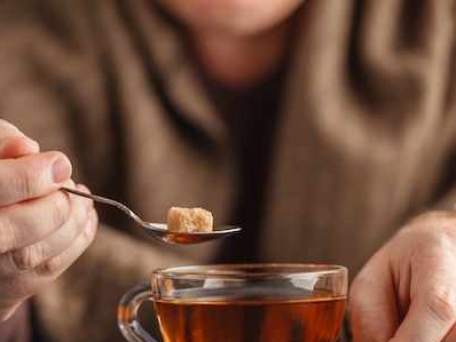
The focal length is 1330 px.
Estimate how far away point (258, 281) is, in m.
0.62
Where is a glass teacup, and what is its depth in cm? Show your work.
Pixel: (242, 318)
Edges: (118, 316), (340, 320)
Size in pixels = √((340 - 118)² + (320 - 316)²) = 222 px
Real size ≈ 10.7 cm
Depth = focal length · real size / size in pixels = 1330 · 10.7 / 222 = 64.1 cm
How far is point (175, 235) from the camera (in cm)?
66.6
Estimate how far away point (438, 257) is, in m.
0.63
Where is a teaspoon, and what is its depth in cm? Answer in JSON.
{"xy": [144, 225], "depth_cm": 66.2}
